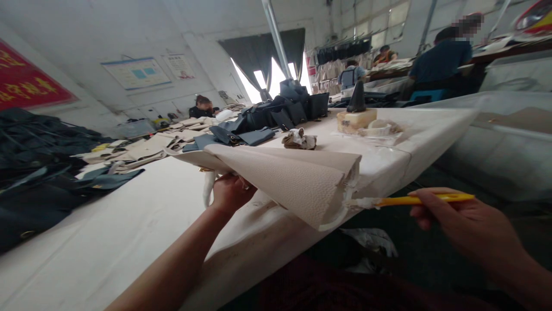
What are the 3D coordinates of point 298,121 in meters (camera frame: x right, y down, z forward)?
(0.130, -0.317, 0.912)

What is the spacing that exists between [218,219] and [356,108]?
0.644 metres

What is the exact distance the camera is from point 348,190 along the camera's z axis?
1.031 ft

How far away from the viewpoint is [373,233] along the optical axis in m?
0.824

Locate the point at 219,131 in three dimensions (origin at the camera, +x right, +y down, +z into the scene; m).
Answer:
(-0.366, -0.209, 0.842)

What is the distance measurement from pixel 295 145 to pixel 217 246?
40.3 centimetres

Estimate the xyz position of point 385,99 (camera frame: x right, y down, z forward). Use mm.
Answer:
(871, -623, 1126)

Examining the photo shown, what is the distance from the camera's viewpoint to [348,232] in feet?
2.781

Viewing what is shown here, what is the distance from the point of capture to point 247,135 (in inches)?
33.23

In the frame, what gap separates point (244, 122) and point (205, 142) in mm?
365

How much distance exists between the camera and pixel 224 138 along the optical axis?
825mm

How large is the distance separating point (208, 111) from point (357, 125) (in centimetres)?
273.6

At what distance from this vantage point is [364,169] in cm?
38.7

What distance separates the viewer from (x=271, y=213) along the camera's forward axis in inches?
12.73

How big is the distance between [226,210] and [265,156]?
17.3cm

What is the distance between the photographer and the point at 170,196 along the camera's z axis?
0.552 m

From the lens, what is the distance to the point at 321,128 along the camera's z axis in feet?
2.495
